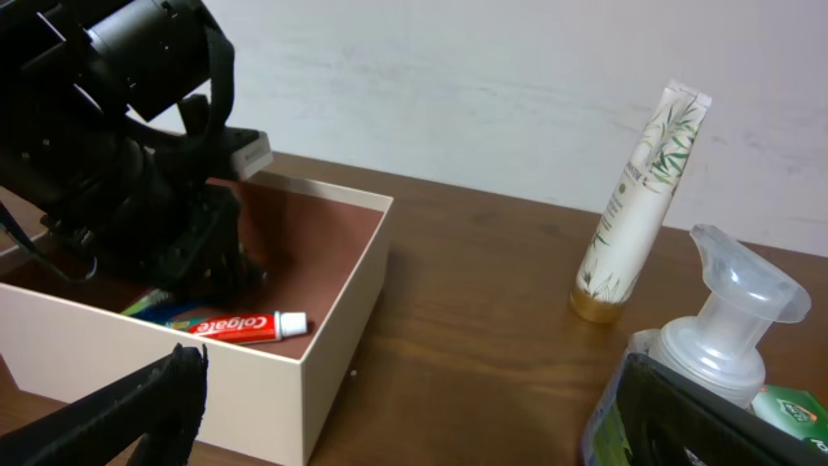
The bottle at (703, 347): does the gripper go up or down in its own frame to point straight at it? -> Down.
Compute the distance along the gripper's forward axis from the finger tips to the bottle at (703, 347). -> 2.9 inches.
